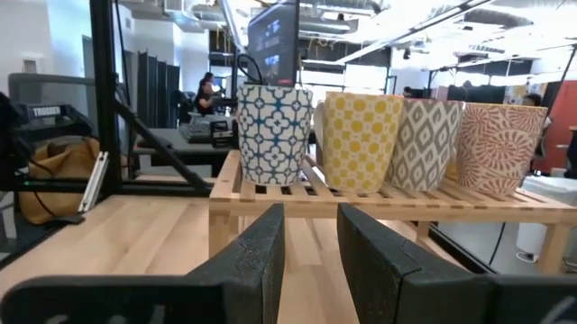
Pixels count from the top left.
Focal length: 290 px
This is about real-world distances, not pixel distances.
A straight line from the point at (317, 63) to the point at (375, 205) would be 17 ft long.
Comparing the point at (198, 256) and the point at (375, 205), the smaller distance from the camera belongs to the point at (375, 205).
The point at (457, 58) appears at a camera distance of 16 ft.
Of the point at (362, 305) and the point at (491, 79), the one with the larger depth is the point at (491, 79).
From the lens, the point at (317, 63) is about 17 ft away.
